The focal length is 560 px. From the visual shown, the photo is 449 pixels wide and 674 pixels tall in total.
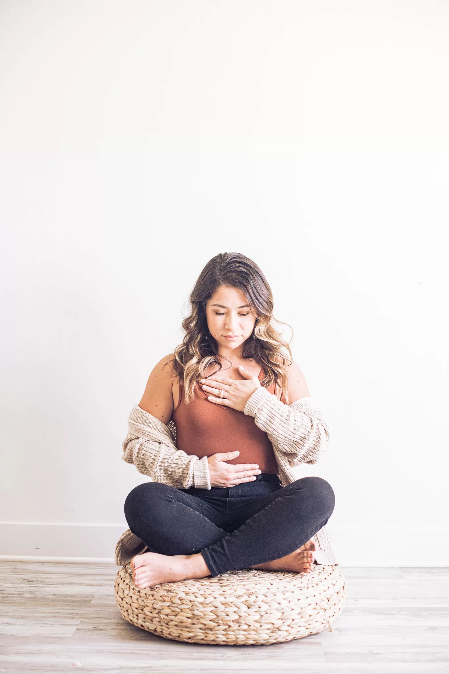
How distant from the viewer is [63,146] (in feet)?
6.86

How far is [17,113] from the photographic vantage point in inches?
82.5

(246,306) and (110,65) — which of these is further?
(110,65)

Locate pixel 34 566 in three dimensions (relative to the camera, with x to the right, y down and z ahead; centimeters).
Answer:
(-66, 80, 197)

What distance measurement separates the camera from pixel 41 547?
205cm

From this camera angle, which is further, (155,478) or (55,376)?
(55,376)

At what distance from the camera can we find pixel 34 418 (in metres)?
2.09

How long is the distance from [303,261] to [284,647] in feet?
4.13

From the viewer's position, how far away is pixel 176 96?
208 centimetres

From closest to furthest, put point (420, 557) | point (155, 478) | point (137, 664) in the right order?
point (137, 664) → point (155, 478) → point (420, 557)

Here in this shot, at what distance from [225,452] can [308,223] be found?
0.92 metres

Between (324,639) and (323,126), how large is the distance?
168 cm

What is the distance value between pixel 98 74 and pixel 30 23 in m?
0.31

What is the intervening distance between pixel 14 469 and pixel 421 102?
6.65 ft

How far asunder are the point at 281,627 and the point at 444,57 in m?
1.99

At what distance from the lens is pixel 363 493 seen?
2074 millimetres

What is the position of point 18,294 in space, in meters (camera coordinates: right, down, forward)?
(-0.76, -0.16, 2.09)

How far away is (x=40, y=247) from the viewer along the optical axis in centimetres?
209

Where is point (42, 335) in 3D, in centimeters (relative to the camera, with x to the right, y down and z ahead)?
(-67, -1, 209)

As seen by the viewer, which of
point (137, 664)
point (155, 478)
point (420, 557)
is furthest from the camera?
point (420, 557)

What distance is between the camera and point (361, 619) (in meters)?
1.54

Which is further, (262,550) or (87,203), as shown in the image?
(87,203)

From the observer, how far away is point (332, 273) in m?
2.08
